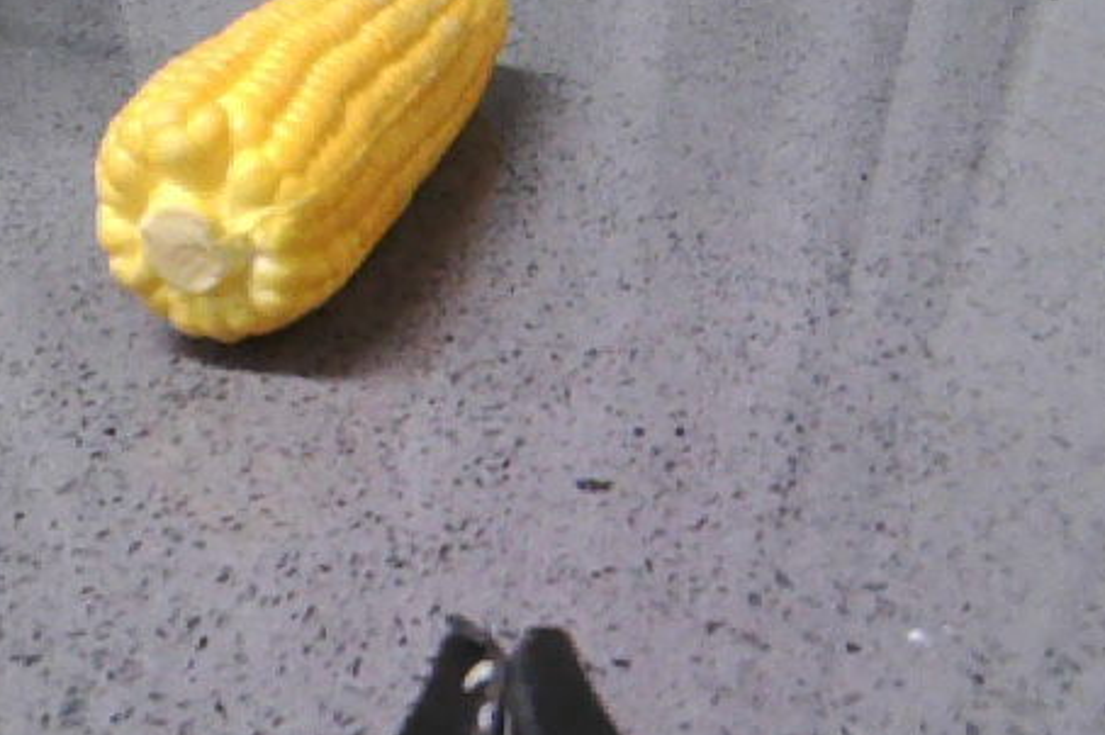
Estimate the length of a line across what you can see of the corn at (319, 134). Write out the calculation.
Physical size ≈ 4.7 cm
Edges: (220, 35), (399, 214)
Apparent size = √((399 − 220)² + (214 − 35)²) = 253 px
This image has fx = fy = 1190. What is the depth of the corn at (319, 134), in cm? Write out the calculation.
Distance = focal length × physical size / apparent size = 1190 × 4.7 / 253 = 22.1 cm
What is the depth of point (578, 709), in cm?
8.8
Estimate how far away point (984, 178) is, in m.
0.31
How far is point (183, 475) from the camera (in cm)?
20.3
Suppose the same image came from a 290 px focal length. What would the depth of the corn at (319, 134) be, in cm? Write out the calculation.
Distance = focal length × physical size / apparent size = 290 × 4.7 / 253 = 5.4 cm
